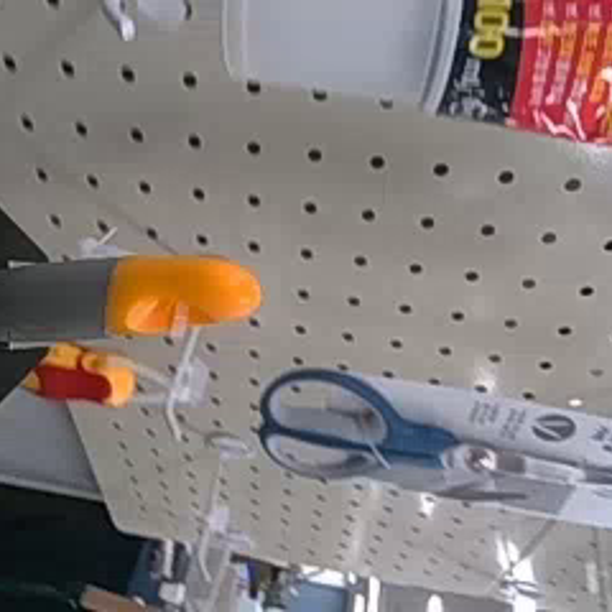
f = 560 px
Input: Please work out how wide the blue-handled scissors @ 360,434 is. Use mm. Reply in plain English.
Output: Probably around 72 millimeters.
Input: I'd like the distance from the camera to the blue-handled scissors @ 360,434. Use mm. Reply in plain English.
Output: Looks like 251 millimeters.
